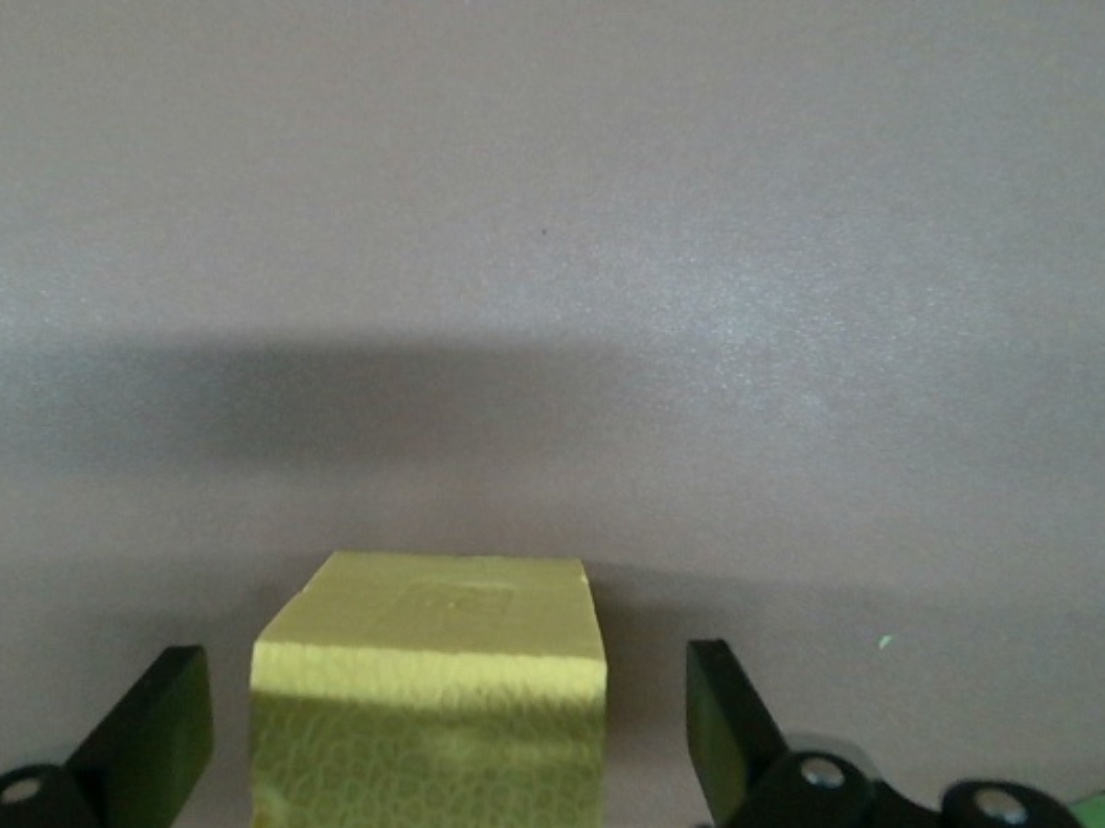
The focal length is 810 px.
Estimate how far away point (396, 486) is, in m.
0.193
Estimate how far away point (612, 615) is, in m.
0.191
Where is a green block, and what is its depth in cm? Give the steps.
Pixel: (430, 688)
Endpoints: (251, 703), (602, 711)
Span in the image = sqrt((602 - 251)^2 + (711 - 703)^2) = 351 px
True span ≈ 5.6 cm
Depth = focal length * true span / span in the image = 810 * 5.6 / 351 = 12.9 cm
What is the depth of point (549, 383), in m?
0.191
